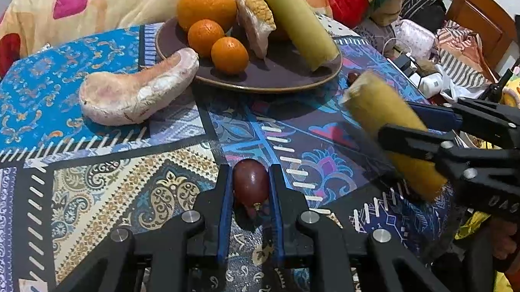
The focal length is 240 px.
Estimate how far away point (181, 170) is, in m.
0.142
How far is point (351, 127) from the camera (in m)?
0.189
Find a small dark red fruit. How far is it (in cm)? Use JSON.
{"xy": [251, 186], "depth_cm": 11.1}
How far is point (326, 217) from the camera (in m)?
0.076
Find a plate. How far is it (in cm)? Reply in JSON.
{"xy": [283, 70], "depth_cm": 22.2}
